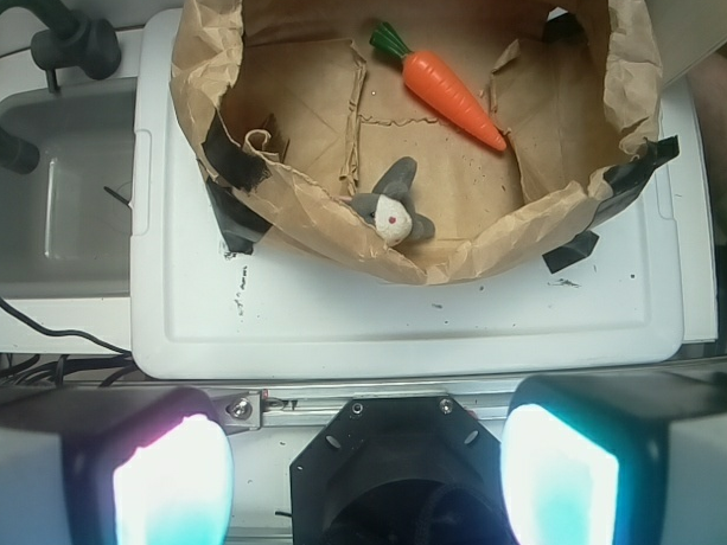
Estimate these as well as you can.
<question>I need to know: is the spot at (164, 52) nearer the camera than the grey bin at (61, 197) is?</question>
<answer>Yes</answer>
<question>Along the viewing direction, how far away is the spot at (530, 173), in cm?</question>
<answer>29.6 centimetres</answer>
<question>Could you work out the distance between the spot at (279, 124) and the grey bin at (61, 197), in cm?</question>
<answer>26.3 centimetres</answer>
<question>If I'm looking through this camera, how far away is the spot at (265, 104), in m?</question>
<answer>0.296 metres</answer>
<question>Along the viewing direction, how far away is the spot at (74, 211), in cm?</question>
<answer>37.7 centimetres</answer>
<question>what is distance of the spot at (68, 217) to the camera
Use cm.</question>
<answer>37.6 centimetres</answer>
